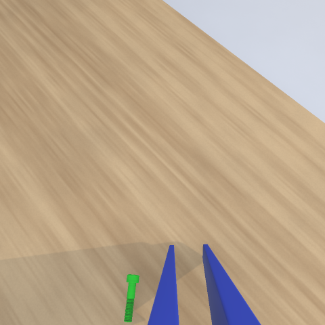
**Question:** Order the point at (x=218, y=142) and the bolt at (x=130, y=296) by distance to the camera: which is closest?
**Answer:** the bolt at (x=130, y=296)

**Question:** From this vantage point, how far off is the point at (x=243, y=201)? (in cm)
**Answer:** 14.4 centimetres

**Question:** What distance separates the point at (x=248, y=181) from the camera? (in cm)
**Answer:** 14.8 centimetres

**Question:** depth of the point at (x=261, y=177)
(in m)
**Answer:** 0.148 metres

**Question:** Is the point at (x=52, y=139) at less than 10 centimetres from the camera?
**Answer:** no

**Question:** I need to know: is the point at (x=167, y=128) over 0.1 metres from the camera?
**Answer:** yes

